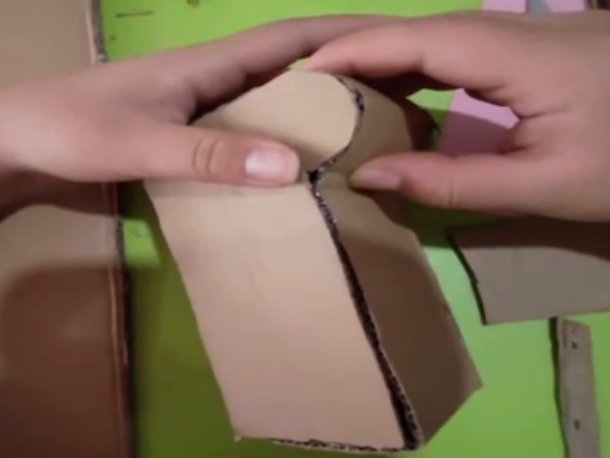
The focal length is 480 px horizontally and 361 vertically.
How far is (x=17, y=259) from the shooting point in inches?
7.90

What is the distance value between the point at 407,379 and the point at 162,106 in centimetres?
12.6

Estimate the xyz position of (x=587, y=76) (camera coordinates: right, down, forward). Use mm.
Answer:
(62, -46, 119)

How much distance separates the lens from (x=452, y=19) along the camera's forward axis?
0.12 metres

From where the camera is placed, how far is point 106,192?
0.675 feet

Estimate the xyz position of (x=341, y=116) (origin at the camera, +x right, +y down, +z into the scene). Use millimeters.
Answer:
(8, -39, 125)

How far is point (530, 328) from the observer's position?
216 millimetres

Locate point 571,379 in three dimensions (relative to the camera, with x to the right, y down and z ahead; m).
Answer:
(0.103, 0.079, 0.210)

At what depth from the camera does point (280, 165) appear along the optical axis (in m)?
0.13

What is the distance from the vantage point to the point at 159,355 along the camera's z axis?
206mm

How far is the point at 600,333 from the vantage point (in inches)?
8.43

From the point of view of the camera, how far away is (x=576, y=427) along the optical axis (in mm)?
207

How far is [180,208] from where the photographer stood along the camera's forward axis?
16.1cm
